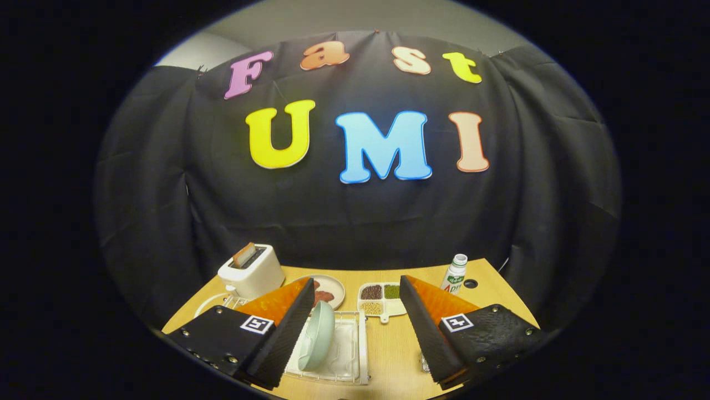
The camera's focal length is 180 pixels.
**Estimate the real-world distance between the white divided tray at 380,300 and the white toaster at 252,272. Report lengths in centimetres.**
37.9

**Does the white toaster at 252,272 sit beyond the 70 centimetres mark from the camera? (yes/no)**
no

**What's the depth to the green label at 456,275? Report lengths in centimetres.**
37.8

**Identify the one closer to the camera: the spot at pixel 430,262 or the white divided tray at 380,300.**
white divided tray at 380,300

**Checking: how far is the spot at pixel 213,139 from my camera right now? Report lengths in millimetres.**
582

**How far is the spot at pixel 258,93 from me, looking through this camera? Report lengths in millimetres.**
547

